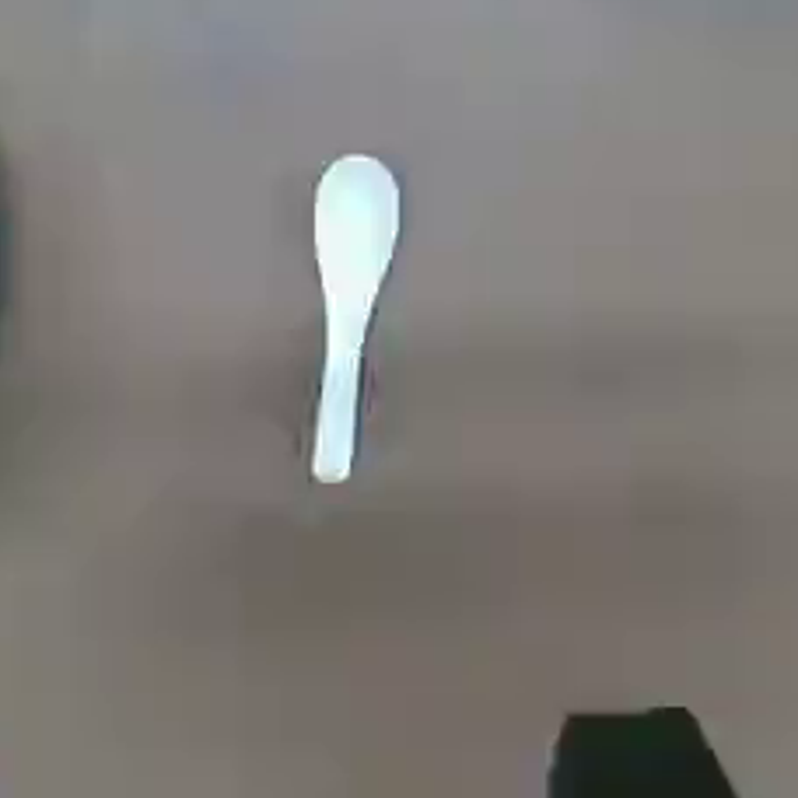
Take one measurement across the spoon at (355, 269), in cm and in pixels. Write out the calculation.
True size ~ 14.0 cm
Edge pixels: (353, 471), (357, 156)
Apparent size = sqrt((357 - 353)**2 + (471 - 156)**2) = 315 px
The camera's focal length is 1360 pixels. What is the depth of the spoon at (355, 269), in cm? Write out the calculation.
Distance from the camera = focal length * true size / apparent size = 1360 * 14.0 / 315 = 60.4 cm
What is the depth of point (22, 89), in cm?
58.4
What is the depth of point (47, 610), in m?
0.62
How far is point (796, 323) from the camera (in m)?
0.59
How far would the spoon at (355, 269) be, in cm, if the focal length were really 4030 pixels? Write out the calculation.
Distance from the camera = focal length * true size / apparent size = 4030 * 14.0 / 315 = 179.1 cm
